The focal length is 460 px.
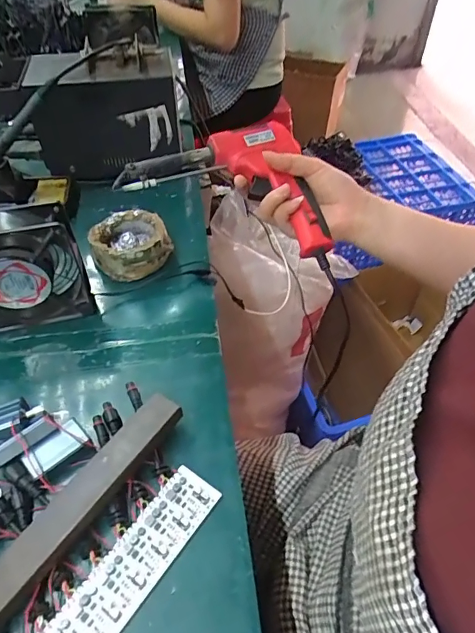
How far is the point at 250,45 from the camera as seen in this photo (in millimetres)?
1209

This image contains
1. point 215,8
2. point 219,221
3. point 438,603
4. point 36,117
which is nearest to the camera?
point 438,603

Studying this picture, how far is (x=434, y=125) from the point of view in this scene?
2.263 metres

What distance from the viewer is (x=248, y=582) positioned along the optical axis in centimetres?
32.3

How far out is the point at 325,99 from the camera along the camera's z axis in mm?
2103

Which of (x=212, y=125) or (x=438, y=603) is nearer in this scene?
(x=438, y=603)

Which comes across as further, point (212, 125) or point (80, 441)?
point (212, 125)

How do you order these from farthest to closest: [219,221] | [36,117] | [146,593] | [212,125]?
[212,125] > [219,221] > [36,117] > [146,593]

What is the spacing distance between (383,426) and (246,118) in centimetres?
127.1

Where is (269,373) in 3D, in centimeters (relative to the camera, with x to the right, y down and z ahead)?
(6.1, 11.1, 89.1)

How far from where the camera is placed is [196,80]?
1.374 meters

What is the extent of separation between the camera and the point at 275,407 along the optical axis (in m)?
0.952

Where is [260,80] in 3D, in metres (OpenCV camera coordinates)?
(0.066, -0.661, 1.280)

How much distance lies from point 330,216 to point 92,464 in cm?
31.3

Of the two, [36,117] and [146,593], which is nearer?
[146,593]

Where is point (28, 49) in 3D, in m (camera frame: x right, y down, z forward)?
(-0.396, -0.506, 0.866)

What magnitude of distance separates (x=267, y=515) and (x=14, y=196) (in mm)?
487

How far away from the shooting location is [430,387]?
0.249m

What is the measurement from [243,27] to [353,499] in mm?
1163

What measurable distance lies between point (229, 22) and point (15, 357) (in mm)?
1043

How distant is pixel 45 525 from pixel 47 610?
0.053 metres

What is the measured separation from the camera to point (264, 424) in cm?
95.1

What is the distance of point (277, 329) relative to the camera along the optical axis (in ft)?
2.730
